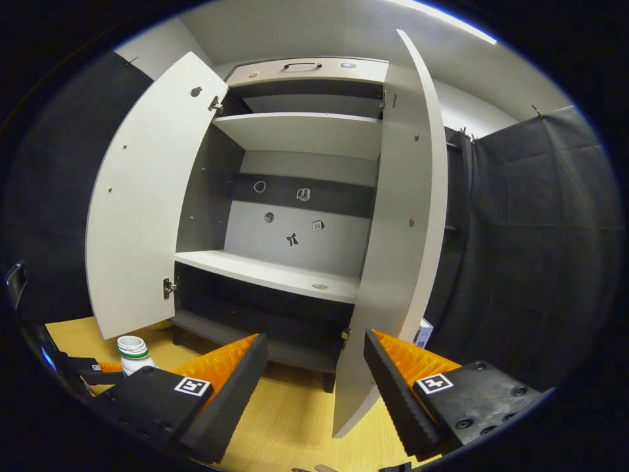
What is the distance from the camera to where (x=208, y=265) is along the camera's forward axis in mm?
436

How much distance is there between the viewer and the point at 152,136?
0.941ft

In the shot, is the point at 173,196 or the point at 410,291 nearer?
the point at 410,291

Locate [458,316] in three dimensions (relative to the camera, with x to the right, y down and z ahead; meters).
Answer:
(0.742, 0.460, 0.813)

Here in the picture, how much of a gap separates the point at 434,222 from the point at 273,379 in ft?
2.082

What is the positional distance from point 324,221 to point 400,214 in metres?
0.425

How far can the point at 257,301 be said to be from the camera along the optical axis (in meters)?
0.709

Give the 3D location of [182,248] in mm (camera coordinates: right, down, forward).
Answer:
(-359, 37, 487)

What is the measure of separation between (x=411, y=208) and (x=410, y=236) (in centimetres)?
3.3

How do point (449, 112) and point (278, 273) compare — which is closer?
point (278, 273)

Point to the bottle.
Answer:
[132, 353]

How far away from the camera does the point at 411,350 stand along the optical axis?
99 millimetres

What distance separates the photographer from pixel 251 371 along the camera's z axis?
0.312 ft

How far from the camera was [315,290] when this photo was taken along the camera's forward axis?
41.5cm

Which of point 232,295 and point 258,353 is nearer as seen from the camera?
point 258,353

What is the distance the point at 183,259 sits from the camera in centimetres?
44.5

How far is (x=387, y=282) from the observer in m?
0.233

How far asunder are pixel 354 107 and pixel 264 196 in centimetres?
45.4
